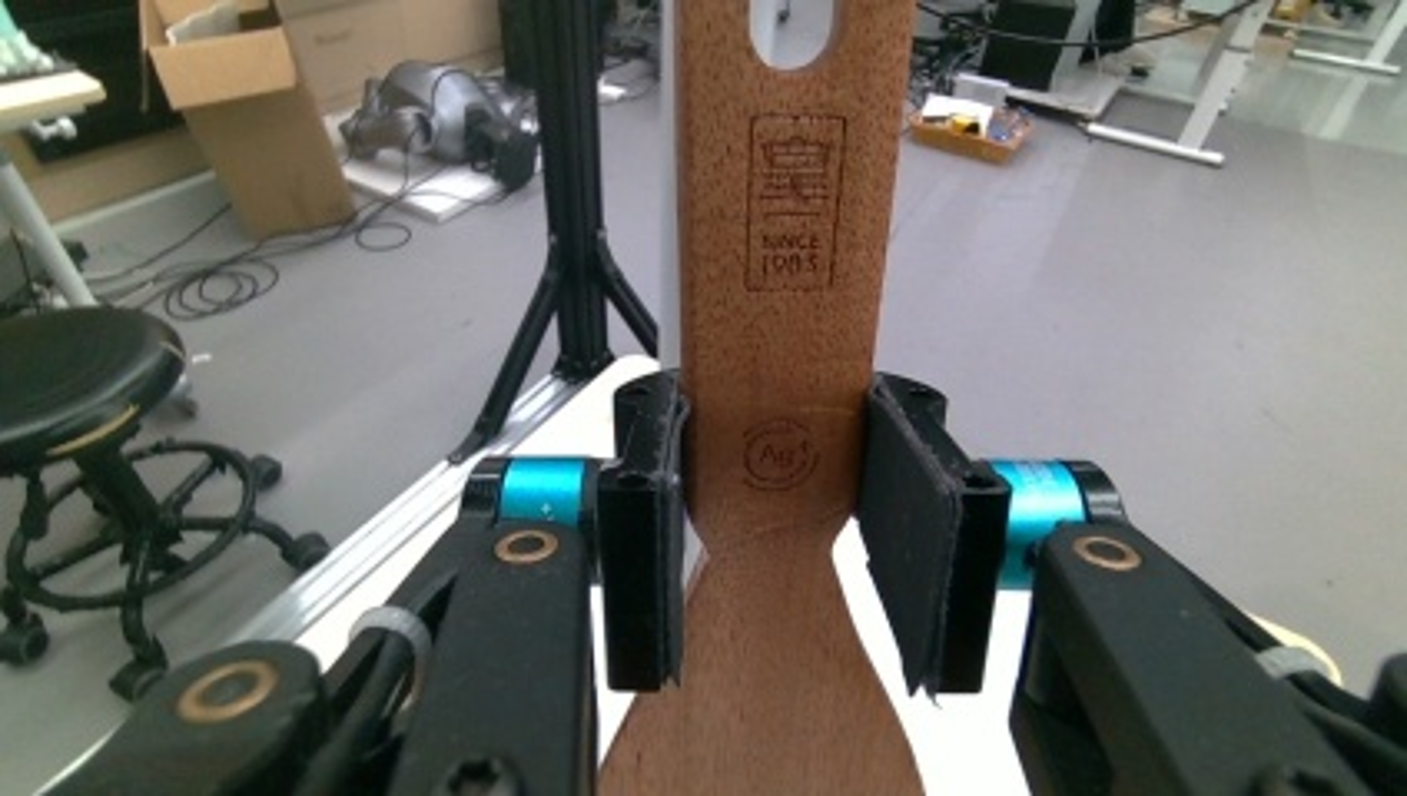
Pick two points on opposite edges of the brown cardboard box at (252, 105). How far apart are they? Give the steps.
Actual span ≈ 26.7 cm
Opposite edges: (194, 130), (301, 86)
Apparent span = √((301 − 194)² + (130 − 86)²) = 116 px
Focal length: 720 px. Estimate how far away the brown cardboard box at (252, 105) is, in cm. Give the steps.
Distance from the camera = focal length × actual span ÷ apparent span = 720 × 26.7 ÷ 116 = 165.7 cm
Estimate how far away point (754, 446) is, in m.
0.101
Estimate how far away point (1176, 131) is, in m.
2.871
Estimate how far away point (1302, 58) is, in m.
3.697
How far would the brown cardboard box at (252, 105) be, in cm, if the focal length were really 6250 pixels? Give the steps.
Distance from the camera = focal length × actual span ÷ apparent span = 6250 × 26.7 ÷ 116 = 1438.6 cm
